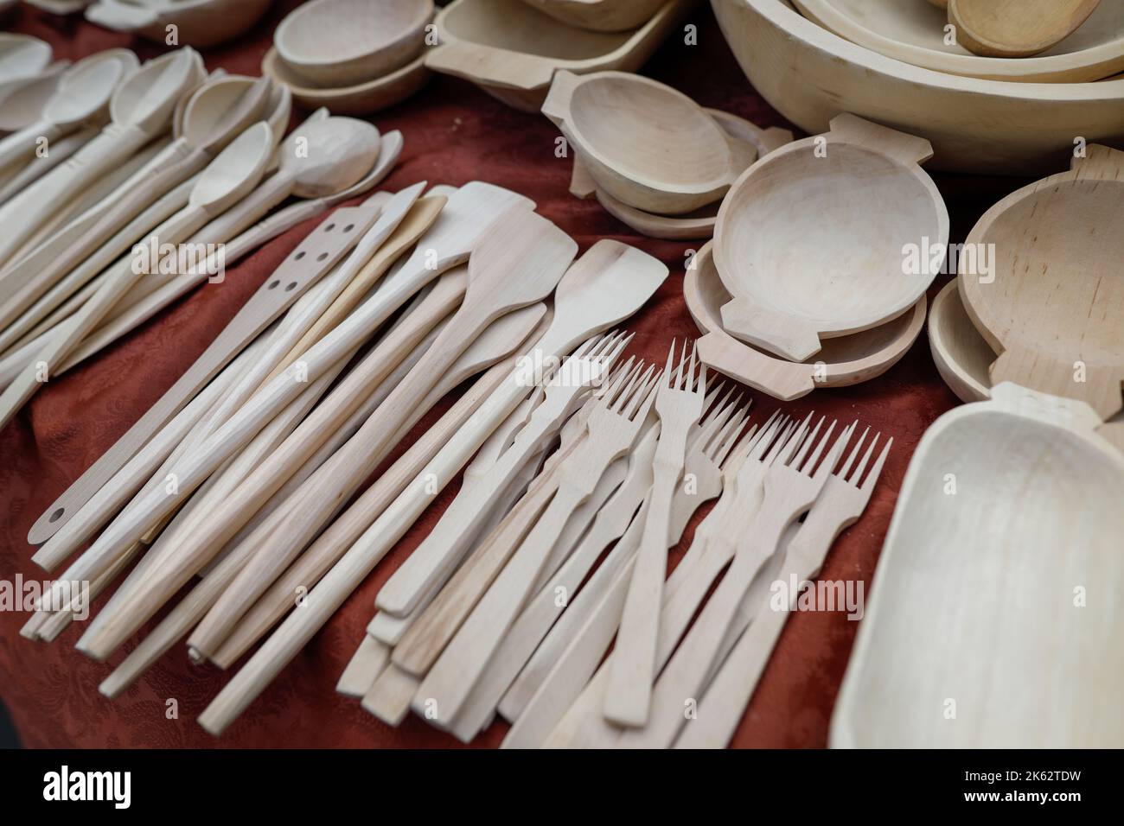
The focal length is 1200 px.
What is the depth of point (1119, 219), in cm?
56.8
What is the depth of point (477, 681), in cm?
47.6
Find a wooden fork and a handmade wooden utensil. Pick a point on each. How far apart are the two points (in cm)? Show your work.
Wooden fork: pixel (652, 549), depth: about 50.0 cm
Handmade wooden utensil: pixel (399, 514), depth: about 52.8 cm
Difference across the image: about 11.0 cm
Depth difference = 52.8 - 50.0 = 2.8 cm
Distance = sqrt(difference across the image^2 + depth difference^2) = sqrt(11.0^2 + 2.8^2) = 11.4 cm
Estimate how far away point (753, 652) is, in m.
0.48
